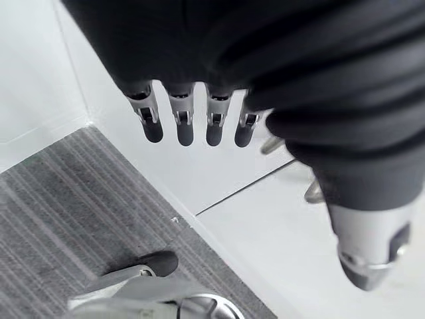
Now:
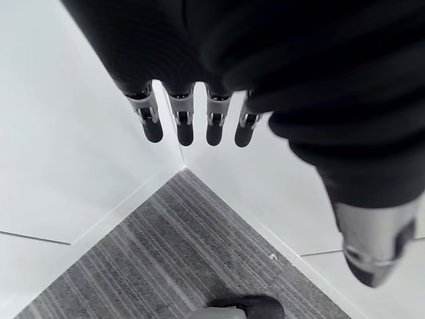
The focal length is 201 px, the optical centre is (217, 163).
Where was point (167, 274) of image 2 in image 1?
[56, 236]
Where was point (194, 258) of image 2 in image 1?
[92, 221]
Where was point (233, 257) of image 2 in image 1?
[136, 220]
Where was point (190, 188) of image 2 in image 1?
[96, 148]
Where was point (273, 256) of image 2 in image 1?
[175, 219]
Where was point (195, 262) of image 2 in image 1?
[92, 225]
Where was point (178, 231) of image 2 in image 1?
[76, 192]
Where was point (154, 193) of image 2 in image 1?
[47, 147]
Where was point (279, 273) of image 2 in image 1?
[178, 234]
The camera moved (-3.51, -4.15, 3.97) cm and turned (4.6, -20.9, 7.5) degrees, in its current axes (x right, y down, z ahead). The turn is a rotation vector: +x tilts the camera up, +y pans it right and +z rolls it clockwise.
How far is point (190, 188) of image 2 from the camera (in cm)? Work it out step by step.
Same point in image 1: (96, 148)
Lens distortion: small
Without the rotation = (96, 148) rotated by (-4.6, 20.9, -7.5) degrees = (181, 175)
Parallax in y = 175 − 188 = -13 px
Pixels from centre = 175 − 163 = 12 px
Depth = (focal length × move down − pixels from centre × move ahead) / parallax = (201 × (-4.15) − 12 × 3.97) / (-13) = (-834.15 − 47.64) / (-13) = -881.79 / (-13) = 67.8 cm
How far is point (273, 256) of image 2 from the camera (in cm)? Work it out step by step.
Same point in image 1: (175, 219)
Lens distortion: small
Without the rotation = (175, 219) rotated by (-4.6, 20.9, -7.5) degrees = (258, 237)
Parallax in y = 237 − 256 = -19 px
Pixels from centre = 237 − 163 = 74 px
Depth = (focal length × move down − pixels from centre × move ahead) / parallax = (201 × (-4.15) − 74 × 3.97) / (-19) = (-834.15 − 293.78) / (-19) = -1127.93 / (-19) = 59.4 cm
